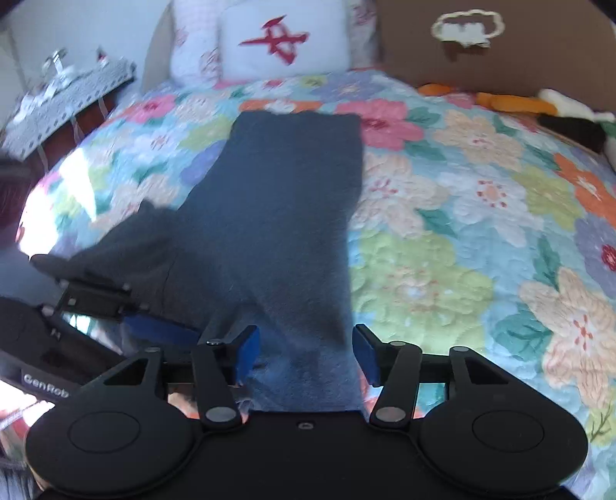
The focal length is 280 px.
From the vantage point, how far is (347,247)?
0.891ft

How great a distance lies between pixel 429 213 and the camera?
30.0 cm

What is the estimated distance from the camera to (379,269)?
0.255 metres

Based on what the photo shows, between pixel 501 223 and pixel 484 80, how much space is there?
1.292 feet

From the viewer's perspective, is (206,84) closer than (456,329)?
No

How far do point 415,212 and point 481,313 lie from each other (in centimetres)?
13.8

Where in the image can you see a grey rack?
[66,100]

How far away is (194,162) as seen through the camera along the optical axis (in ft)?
1.375

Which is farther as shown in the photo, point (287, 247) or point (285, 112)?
point (285, 112)

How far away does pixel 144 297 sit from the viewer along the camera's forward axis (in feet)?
0.766

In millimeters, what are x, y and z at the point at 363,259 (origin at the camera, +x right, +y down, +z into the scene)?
(54, -8, 264)

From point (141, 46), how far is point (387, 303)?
143.9 cm

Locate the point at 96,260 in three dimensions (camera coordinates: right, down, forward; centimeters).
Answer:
(-23.8, -0.8, 26.6)

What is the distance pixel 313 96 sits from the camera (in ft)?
1.656

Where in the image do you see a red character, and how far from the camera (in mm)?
(280,41), 515 mm

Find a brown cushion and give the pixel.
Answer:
(501, 50)

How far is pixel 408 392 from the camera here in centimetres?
6.7

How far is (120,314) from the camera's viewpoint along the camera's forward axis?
6.18 inches

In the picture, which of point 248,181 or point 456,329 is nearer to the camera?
point 456,329

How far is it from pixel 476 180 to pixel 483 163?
0.182 ft
